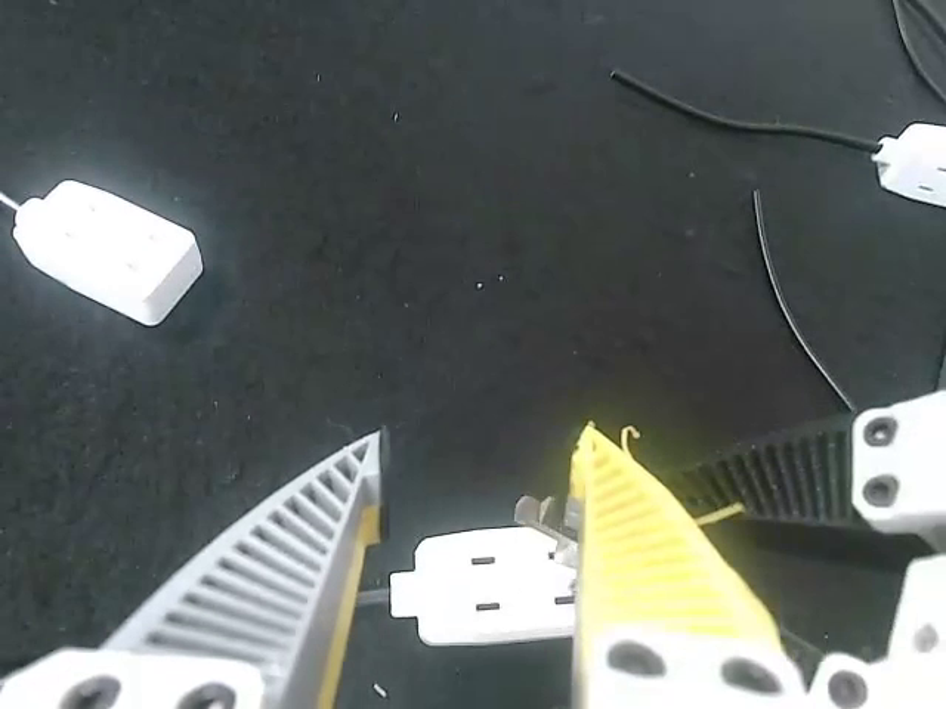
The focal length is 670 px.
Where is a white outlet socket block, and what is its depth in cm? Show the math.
Position in the image: (481, 593)
Edge pixels: (480, 529), (484, 644)
Span in the image = sqrt((484 - 480)^2 + (644 - 529)^2) = 115 px
Actual span ≈ 2.9 cm
Depth = focal length * actual span / span in the image = 670 * 2.9 / 115 = 16.9 cm
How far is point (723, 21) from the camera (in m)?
0.353
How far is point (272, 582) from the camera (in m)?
0.086
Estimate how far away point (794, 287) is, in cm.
27.2
